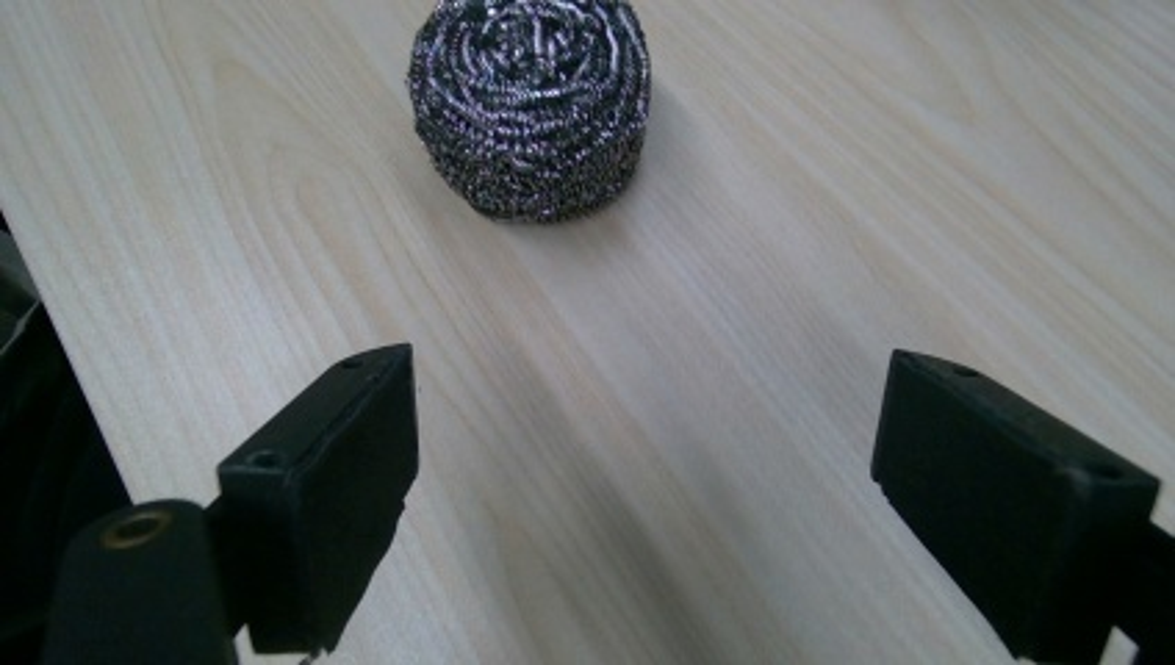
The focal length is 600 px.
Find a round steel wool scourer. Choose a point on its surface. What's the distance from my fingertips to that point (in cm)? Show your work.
Where the fingertips would meet: pixel (634, 367), depth: about 11.2 cm
Round steel wool scourer: pixel (527, 73), depth: about 13.2 cm
Ahead = object depth - fingertip depth = 13.2 - 11.2 = 2.0 cm
Right of the fingertips: about -2.2 cm
Down from the fingertips: about -6.3 cm
Distance = sqrt(ahead^2 + right^2 + down^2) = sqrt(2.0^2 + (-2.2)^2 + (-6.3)^2) = 7.0 cm
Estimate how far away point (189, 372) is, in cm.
15.0
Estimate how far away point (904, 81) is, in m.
0.176
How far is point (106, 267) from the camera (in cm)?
15.8
